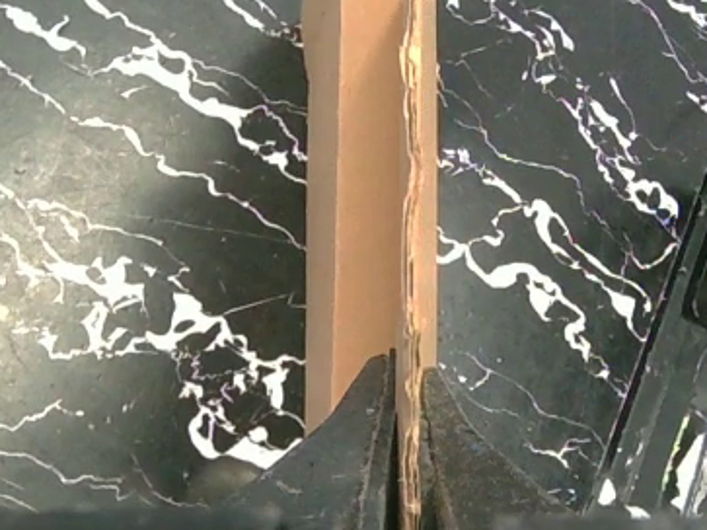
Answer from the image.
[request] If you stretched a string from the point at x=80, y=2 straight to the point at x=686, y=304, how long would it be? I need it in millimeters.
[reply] 381
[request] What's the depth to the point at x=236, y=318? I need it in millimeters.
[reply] 356
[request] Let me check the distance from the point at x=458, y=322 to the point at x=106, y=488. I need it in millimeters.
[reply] 188
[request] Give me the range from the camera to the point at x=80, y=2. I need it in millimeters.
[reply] 355
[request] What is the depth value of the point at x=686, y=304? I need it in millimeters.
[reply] 470
